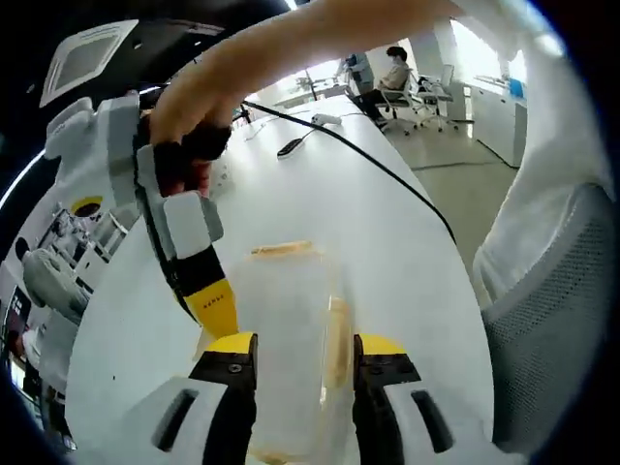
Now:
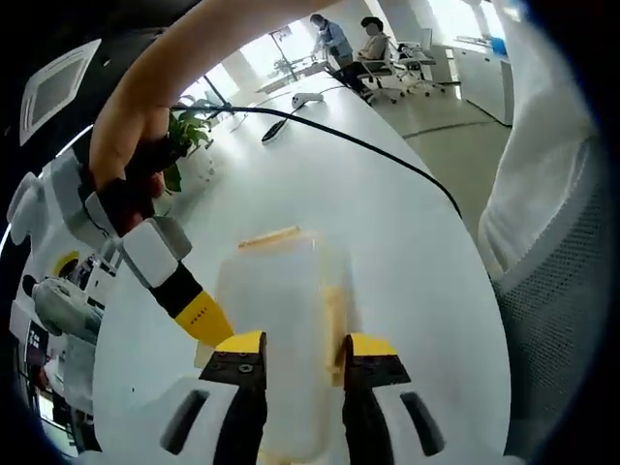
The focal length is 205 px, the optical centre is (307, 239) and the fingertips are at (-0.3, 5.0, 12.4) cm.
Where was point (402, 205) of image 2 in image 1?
[405, 233]
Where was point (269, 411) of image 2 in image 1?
[258, 412]
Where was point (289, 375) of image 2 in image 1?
[285, 379]
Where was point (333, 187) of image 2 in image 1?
[344, 209]
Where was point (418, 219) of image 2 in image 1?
[419, 246]
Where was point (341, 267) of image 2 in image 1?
[345, 282]
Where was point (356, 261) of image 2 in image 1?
[359, 277]
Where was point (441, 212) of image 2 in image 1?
[440, 242]
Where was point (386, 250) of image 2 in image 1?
[387, 271]
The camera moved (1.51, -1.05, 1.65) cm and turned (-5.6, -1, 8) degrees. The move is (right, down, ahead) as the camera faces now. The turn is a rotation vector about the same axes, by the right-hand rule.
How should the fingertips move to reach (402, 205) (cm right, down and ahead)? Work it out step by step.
Match in image 1: (405, 233)
Lens distortion: small
Corrected for the turn = (405, 233) rotated by (5.6, 1, -8) degrees = (407, 199)
Shift in y = 199 - 205 = -6 px, too small to triangulate
Estimated depth ≈ 22.8 cm
Right of the camera ≈ 11.5 cm
Down from the camera ≈ -4.1 cm
Offset = (right, down, depth) - fingertips = (11.5, -4.1, 22.8) - (-0.3, 5.0, 12.4) = (11.8, -9.1, 10.4) cm
Between the fingers? no
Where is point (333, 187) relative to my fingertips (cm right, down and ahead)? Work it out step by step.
Match in image 1: (344, 209)
Lens distortion: small
Corrected for the turn = (344, 209) rotated by (5.6, 1, -8) degrees = (342, 183)
Shift in x = 342 - 333 = 9 px, too small to triangulate
Estimated depth ≈ 30.2 cm
Right of the camera ≈ 3.9 cm
Down from the camera ≈ -7.8 cm
Offset = (right, down, depth) - fingertips = (3.9, -7.8, 30.2) - (-0.3, 5.0, 12.4) = (4.2, -12.8, 17.8) cm
Between the fingers? no
